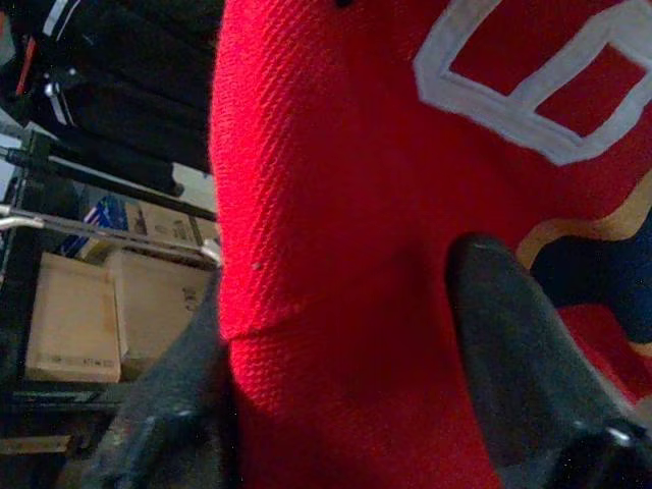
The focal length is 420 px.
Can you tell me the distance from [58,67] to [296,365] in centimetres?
96.0

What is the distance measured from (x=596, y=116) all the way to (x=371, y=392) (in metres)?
0.094

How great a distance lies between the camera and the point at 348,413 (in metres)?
0.071

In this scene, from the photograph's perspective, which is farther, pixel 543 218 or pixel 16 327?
pixel 16 327

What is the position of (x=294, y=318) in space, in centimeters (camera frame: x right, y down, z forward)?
(-0.5, 1.1, 6.1)

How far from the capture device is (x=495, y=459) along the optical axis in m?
0.067

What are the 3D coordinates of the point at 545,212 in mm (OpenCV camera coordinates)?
(64, -9, 124)

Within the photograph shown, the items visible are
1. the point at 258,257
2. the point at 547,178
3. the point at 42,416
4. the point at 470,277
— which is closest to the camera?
the point at 258,257

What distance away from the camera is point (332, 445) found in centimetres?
6.9

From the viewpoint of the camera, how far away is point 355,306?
0.240 feet

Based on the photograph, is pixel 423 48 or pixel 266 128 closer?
pixel 266 128

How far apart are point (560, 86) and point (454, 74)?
0.030 metres

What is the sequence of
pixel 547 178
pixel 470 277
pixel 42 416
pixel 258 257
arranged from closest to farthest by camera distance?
pixel 258 257
pixel 470 277
pixel 547 178
pixel 42 416

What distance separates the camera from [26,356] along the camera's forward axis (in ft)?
2.972

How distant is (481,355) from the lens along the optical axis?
7.1cm

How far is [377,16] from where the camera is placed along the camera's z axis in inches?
2.93

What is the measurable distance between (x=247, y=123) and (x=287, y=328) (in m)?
0.030

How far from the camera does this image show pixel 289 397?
63 mm

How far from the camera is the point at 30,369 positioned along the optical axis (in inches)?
35.31

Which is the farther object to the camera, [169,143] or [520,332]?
[169,143]

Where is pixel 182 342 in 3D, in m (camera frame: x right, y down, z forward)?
(-0.023, 0.015, 0.065)

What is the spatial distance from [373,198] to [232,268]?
2.9cm

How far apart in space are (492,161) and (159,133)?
89.0 centimetres
